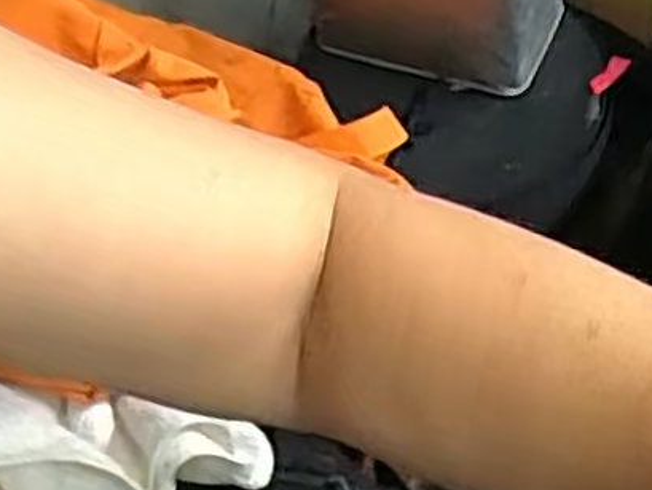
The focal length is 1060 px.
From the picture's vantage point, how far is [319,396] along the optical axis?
0.319m

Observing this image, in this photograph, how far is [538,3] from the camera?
2.105 feet

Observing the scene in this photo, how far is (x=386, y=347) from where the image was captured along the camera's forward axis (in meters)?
0.299

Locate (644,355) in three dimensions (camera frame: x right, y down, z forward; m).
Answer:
(0.081, 0.028, 0.263)

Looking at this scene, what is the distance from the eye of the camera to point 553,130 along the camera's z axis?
696 mm

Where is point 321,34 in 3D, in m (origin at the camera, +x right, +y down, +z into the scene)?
(-0.003, -0.146, 0.731)

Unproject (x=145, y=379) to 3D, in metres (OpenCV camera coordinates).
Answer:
(-0.050, 0.037, 0.311)

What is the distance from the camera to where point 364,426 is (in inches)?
12.54

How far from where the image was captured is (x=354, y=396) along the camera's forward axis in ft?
1.022

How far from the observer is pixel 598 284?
0.938 feet

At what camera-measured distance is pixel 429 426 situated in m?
0.299

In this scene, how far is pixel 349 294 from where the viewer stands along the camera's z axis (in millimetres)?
305
